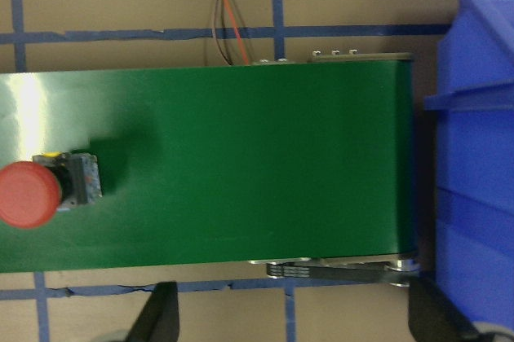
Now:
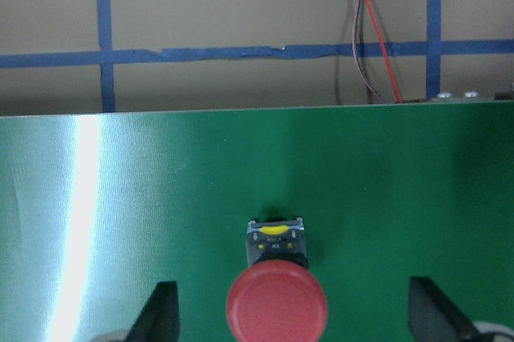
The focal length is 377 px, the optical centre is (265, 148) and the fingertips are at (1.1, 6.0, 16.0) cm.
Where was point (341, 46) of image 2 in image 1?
[207, 29]
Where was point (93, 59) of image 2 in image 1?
[8, 39]
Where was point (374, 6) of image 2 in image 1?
[231, 0]
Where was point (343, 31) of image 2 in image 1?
[209, 18]
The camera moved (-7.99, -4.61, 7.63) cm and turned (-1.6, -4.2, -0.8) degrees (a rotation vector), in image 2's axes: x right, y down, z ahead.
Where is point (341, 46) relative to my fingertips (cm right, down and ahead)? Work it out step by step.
Match in image 1: (207, 29)
Lens distortion: small
With the camera's turn undone = (207, 29) rotated by (1.6, 4.2, 0.8) degrees = (236, 18)
Disparity in x = 236 − 341 = -105 px
Pixels from centre = 236 − 265 = -29 px
Depth = (focal length × move right − pixels from centre × move ahead) ÷ disparity = (377 × (-7.99) − (-29) × 7.63) ÷ (-105) = (-3012.23 − (-221.27)) ÷ (-105) = -2790.96 ÷ (-105) = 26.6 cm
Right of the camera = (x − centre x) × depth ÷ focal length = (341 − 265) × 26.6 ÷ 377 = 5.4 cm
Down from the camera = (y − centre y) × depth ÷ focal length = (46 − 148) × 26.6 ÷ 377 = -7.2 cm
From the fingertips = (right, down, depth) − fingertips = (5.4, -7.2, 26.6) − (1.1, 6.0, 16.0) = (4.3, -13.2, 10.6) cm
Is that point where the fingertips would close? no
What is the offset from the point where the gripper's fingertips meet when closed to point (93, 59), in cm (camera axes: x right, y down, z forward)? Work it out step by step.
Match in image 1: (8, 39)
Lens distortion: small
With the camera's turn undone = (8, 39) rotated by (1.6, 4.2, 0.8) degrees = (46, 29)
Disparity in x = 46 − 93 = -47 px
Pixels from centre = 46 − 265 = -219 px
Depth = (focal length × move right − pixels from centre × move ahead) ÷ disparity = (377 × (-7.99) − (-219) × 7.63) ÷ (-47) = (-3012.23 − (-1670.97)) ÷ (-47) = -1341.26 ÷ (-47) = 28.5 cm
Right of the camera = (x − centre x) × depth ÷ focal length = (93 − 265) × 28.5 ÷ 377 = -13.0 cm
Down from the camera = (y − centre y) × depth ÷ focal length = (59 − 148) × 28.5 ÷ 377 = -6.7 cm
From the fingertips = (right, down, depth) − fingertips = (-13.0, -6.7, 28.5) − (1.1, 6.0, 16.0) = (-14.1, -12.7, 12.5) cm
Is that point where the fingertips would close? no
